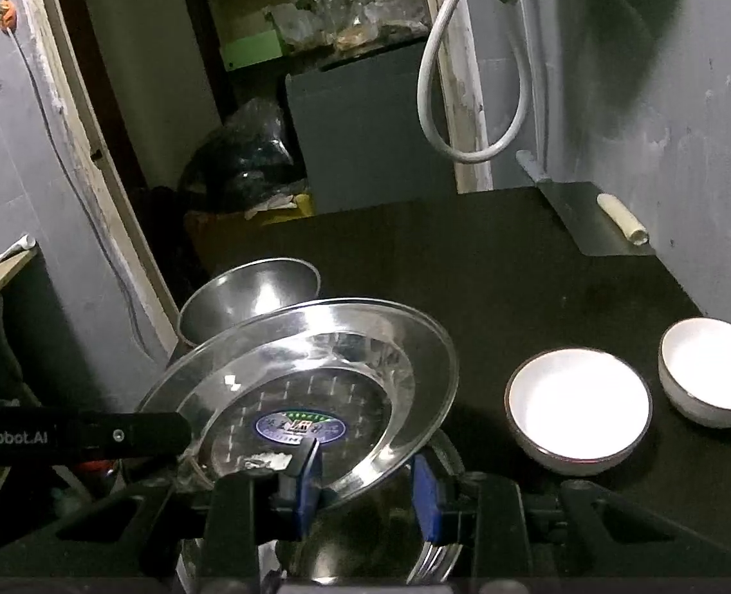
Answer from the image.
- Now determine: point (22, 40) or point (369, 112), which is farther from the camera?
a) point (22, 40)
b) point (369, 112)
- b
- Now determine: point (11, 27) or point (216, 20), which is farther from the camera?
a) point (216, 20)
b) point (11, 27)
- a
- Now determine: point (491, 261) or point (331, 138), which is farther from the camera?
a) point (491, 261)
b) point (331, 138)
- b
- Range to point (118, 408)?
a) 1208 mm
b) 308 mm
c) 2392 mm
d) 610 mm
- a
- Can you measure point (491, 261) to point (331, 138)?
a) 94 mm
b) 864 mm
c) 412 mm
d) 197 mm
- b
